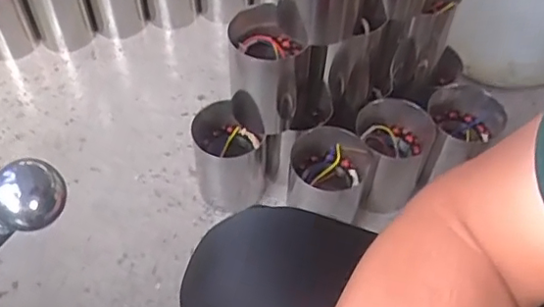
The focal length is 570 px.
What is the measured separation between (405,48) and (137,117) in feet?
1.739

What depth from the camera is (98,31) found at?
1267 mm

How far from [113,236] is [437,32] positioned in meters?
0.633

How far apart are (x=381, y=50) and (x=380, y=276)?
0.692 meters

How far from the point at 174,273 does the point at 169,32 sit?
0.604 m

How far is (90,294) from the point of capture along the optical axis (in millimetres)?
900

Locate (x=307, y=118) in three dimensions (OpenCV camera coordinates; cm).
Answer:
(6.0, -6.2, 101.2)

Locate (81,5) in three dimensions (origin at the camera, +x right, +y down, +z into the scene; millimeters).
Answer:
(-409, -318, 1208)

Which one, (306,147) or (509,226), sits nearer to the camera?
(509,226)

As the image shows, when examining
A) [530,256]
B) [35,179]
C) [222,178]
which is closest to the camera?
[35,179]

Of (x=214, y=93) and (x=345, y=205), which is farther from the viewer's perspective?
(x=214, y=93)

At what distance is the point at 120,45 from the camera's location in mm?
1278

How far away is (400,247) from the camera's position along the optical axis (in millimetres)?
341

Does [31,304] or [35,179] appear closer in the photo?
[35,179]

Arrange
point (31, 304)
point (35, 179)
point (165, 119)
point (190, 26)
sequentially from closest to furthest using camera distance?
point (35, 179) < point (31, 304) < point (165, 119) < point (190, 26)

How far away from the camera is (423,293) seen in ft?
1.039

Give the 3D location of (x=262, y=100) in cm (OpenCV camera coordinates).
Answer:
(-1.6, -8.1, 88.3)

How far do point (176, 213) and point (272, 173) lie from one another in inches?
7.26

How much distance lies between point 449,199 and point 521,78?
0.904 meters

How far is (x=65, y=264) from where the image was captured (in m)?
0.917

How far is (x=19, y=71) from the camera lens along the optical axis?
123.7 centimetres

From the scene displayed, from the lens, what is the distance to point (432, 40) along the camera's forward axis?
3.253ft

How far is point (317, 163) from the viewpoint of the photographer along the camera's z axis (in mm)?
951
